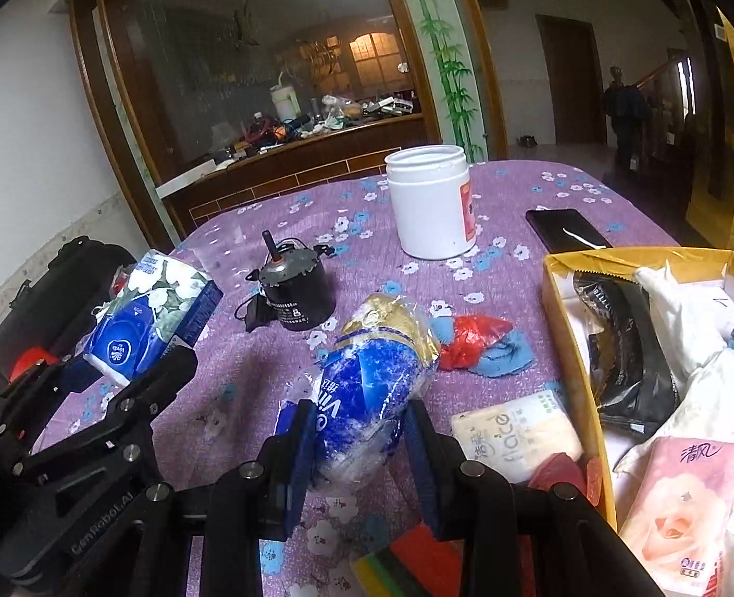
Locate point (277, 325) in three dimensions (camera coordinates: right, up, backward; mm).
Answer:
(-83, -25, -291)

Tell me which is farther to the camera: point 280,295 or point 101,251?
point 101,251

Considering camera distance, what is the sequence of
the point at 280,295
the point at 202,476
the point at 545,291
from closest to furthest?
the point at 202,476
the point at 545,291
the point at 280,295

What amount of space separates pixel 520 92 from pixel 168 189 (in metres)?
4.335

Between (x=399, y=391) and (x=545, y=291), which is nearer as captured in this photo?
(x=399, y=391)

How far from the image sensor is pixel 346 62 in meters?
1.021

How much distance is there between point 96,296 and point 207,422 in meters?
1.284

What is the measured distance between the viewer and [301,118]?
1.141 m

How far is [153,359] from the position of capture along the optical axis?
11.9 cm

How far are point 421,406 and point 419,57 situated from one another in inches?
46.88

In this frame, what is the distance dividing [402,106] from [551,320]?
1084mm

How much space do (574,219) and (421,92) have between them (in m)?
0.899

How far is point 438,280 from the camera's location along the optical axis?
0.297 m

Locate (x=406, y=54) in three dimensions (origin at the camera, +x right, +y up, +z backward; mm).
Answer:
(146, 877, -897)

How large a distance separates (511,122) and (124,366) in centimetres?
476.2

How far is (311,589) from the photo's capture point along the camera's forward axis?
10.6 cm

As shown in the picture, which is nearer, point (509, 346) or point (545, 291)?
point (509, 346)

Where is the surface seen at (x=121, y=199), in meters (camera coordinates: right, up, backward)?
(-1.380, 0.601, -1.370)

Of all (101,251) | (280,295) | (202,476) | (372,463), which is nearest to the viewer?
(372,463)

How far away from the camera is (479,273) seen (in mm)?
291

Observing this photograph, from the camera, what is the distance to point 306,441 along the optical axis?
0.303 feet

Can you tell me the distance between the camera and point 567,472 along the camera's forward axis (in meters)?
0.100

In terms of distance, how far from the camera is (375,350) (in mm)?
117
